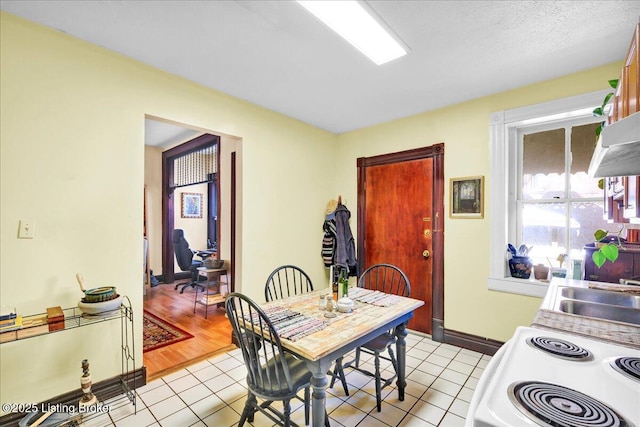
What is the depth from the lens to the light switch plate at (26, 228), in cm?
178.6
